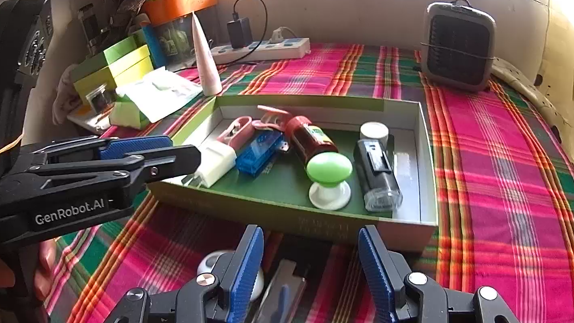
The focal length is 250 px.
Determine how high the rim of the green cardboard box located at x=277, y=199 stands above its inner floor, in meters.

0.034 meters

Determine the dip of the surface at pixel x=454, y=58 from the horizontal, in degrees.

85°

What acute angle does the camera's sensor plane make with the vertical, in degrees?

41°

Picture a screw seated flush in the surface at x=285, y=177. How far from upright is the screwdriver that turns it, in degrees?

2°

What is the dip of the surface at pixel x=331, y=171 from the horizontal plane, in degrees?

4°

